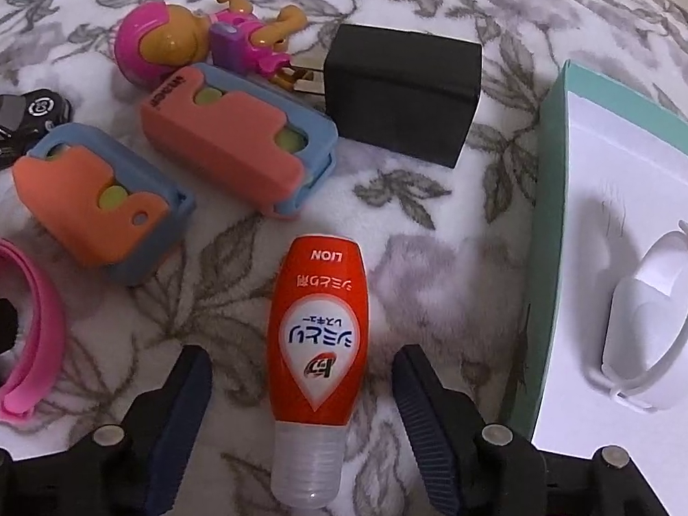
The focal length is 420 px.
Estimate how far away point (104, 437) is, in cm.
7.1
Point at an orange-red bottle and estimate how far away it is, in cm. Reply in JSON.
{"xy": [318, 322], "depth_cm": 10.9}
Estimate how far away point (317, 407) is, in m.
0.102
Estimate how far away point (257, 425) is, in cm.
11.6
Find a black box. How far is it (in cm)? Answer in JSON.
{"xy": [398, 90], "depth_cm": 12.5}
